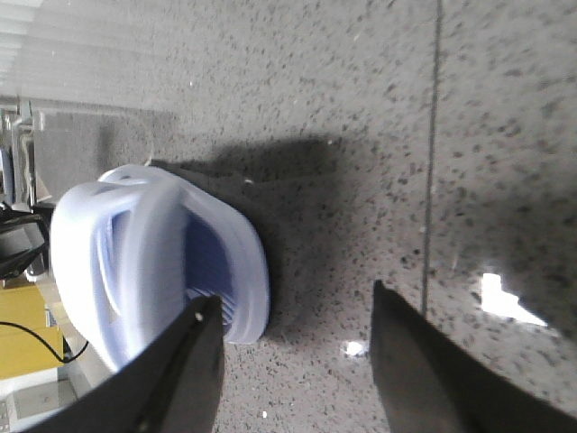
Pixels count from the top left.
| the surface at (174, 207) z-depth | 19.2cm |
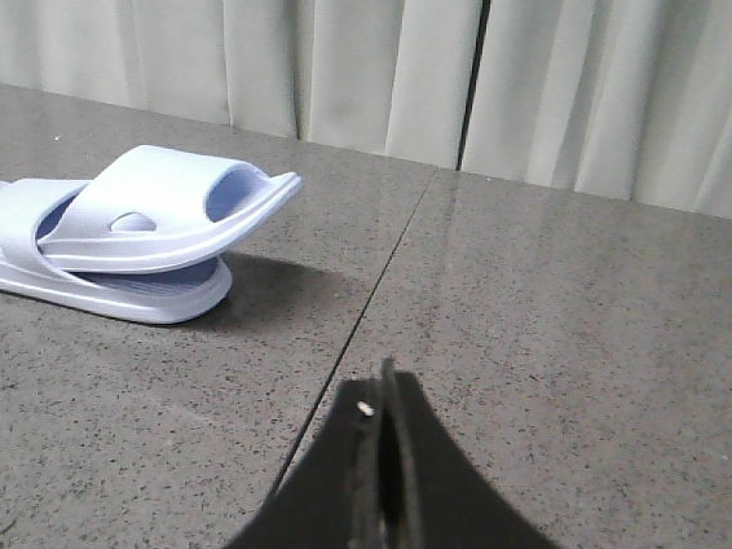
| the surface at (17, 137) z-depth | 69.2cm |
